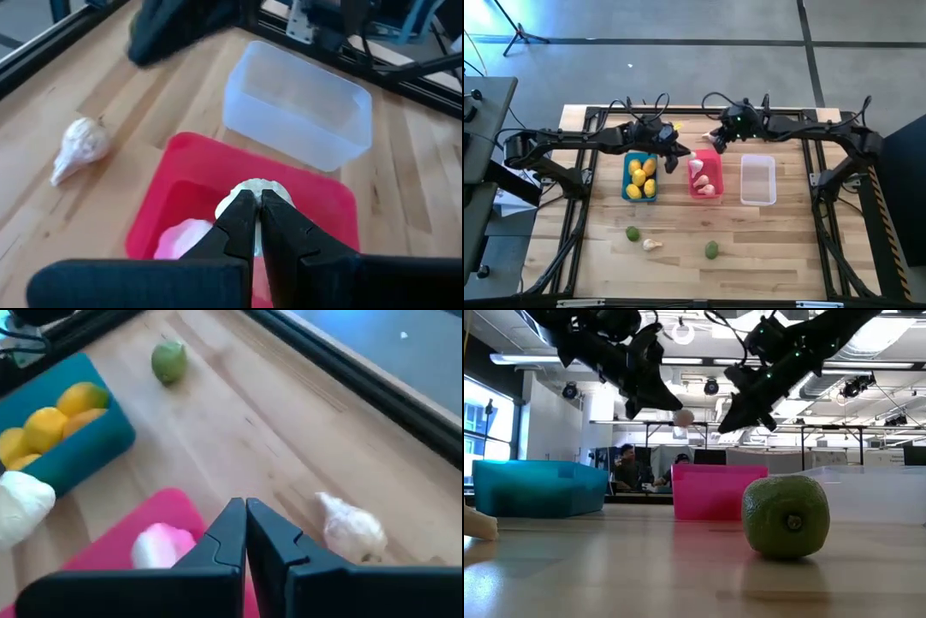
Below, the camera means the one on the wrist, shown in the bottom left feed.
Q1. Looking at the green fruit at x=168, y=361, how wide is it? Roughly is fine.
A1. I'd say 4cm.

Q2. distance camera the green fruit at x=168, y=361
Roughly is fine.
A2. Close to 35cm.

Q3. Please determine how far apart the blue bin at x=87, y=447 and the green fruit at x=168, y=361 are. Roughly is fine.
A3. Around 14cm.

